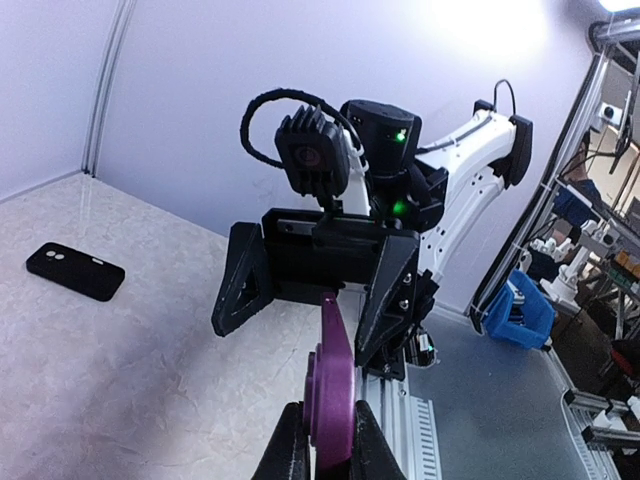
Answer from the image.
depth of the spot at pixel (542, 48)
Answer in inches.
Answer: ~21.9 inches
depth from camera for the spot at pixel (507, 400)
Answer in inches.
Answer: ~21.2 inches
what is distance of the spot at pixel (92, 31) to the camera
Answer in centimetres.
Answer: ~55.8 centimetres
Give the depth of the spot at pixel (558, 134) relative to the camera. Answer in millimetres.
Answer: ~620 millimetres
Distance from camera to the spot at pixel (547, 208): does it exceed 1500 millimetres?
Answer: No
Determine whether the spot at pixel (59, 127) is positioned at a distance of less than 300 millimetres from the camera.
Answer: No
